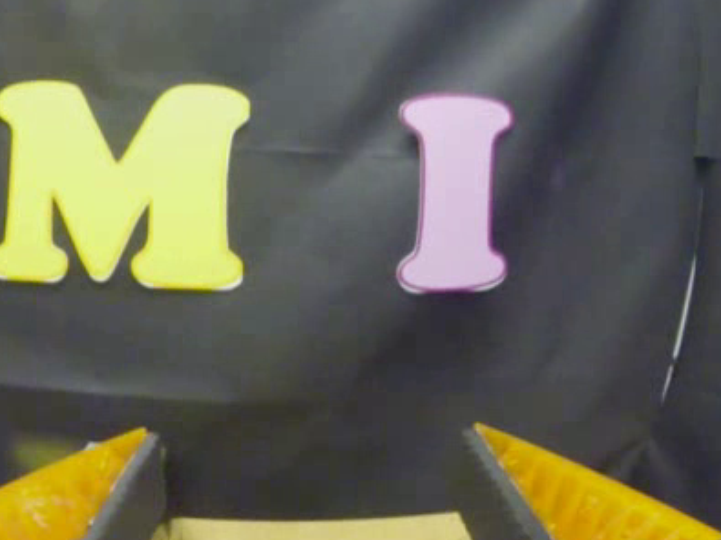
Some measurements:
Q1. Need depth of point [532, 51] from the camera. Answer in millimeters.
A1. 762 mm

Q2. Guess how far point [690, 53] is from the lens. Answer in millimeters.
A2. 806 mm

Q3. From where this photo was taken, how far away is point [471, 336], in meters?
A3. 0.841 m

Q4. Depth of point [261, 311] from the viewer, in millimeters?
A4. 777 mm

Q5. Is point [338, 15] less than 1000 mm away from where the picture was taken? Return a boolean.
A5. true

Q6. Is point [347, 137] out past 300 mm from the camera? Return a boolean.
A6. true

